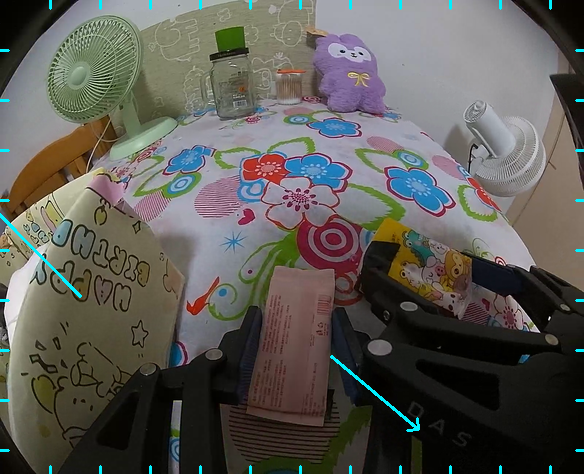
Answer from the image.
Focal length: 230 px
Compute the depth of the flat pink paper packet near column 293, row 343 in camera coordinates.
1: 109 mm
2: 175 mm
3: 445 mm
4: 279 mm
1
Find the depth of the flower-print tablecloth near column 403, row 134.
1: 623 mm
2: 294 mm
2
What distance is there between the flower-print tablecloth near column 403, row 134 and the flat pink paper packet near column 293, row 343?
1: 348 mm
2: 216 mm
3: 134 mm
1
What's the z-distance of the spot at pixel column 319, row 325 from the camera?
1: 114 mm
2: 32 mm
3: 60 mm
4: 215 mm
1
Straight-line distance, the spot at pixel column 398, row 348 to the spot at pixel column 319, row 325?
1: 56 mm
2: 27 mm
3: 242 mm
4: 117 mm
1
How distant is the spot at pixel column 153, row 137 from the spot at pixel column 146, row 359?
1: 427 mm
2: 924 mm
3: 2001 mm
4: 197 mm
1
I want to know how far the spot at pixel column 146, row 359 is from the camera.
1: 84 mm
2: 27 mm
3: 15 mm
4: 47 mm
1
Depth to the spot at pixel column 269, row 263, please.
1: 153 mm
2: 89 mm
1
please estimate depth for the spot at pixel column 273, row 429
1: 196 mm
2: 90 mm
2
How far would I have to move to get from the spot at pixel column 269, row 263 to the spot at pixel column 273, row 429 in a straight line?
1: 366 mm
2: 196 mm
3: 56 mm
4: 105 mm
4
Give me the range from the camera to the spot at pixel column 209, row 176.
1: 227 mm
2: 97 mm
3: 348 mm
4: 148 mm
1
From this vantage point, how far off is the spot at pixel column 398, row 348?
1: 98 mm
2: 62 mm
2
